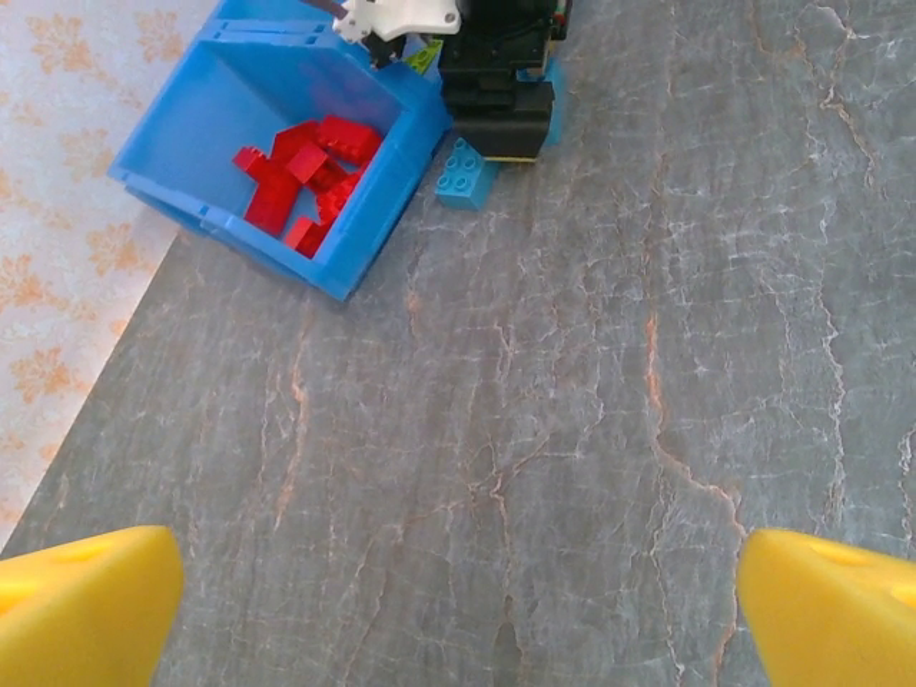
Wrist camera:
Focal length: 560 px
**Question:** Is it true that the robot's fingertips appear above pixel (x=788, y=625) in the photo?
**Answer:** yes

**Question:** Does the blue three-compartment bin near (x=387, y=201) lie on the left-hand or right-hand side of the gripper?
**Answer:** left

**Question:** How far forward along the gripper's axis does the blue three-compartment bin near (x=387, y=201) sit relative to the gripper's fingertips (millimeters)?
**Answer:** around 348 mm

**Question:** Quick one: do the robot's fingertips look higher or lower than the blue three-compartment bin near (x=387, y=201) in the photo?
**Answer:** lower

